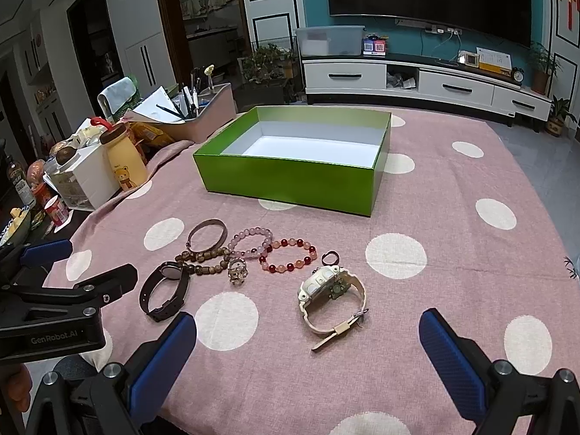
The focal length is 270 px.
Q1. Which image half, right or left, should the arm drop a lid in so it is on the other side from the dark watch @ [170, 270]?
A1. right

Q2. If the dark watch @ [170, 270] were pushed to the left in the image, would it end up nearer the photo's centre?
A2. no

